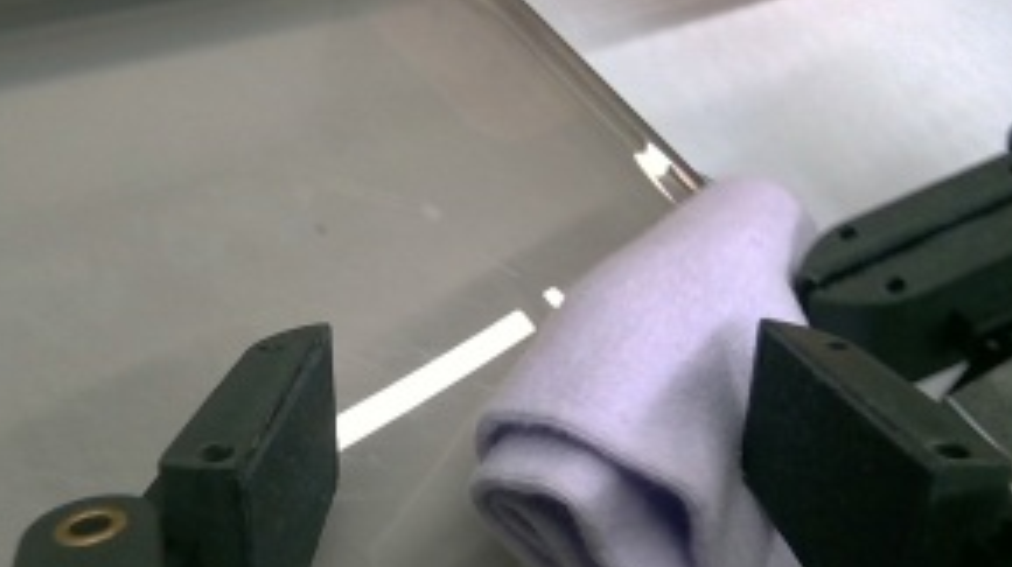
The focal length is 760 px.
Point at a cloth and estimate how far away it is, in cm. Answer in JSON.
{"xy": [649, 407], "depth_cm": 9.1}
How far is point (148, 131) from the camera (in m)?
0.144
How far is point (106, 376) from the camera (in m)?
0.116
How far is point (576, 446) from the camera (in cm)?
8.9
